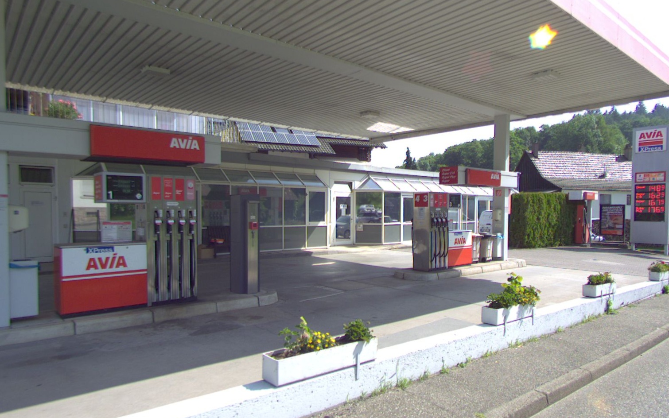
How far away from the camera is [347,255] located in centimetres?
1605

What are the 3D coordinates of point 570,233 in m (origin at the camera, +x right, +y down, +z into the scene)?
(12.23, 1.21, 22.92)

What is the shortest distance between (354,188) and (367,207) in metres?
0.99

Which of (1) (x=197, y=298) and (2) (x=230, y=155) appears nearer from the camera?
(1) (x=197, y=298)

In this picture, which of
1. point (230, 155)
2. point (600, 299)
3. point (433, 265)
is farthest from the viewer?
point (230, 155)

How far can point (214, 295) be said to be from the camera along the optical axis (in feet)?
24.6

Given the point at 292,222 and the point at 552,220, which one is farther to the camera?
the point at 552,220

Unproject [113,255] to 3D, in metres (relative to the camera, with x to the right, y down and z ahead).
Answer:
(-3.16, 0.64, 6.22)

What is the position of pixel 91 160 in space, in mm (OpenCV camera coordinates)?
(-3636, -693, 6561)

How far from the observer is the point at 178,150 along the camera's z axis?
6.65 m

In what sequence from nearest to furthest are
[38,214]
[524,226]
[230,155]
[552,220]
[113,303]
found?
[113,303], [38,214], [230,155], [524,226], [552,220]

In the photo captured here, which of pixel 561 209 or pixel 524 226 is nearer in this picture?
pixel 524 226

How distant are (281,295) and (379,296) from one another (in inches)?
74.5

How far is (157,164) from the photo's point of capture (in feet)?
23.5

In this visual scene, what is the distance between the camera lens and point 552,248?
66.4ft

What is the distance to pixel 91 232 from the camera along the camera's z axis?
1214 centimetres

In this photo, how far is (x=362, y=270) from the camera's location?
12.3 metres

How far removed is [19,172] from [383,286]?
11.3m

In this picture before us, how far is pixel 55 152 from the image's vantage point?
5.72m

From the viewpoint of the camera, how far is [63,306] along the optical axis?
5757 mm

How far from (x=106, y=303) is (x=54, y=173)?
8074 millimetres

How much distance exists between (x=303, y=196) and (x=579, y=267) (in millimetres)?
9355

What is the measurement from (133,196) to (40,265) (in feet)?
4.86
